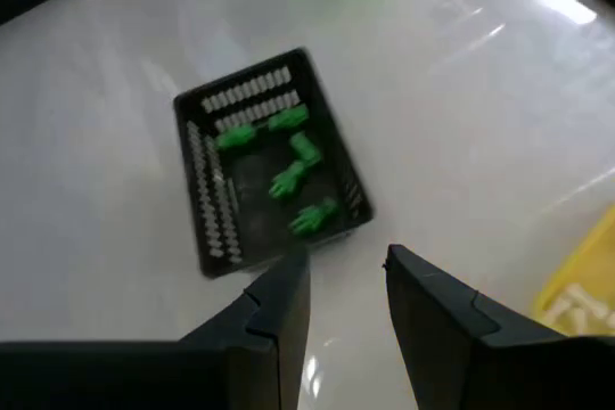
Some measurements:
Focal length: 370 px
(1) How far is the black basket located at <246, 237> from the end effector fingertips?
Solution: About 0.189 m
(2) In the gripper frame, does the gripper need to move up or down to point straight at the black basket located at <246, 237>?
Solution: Down
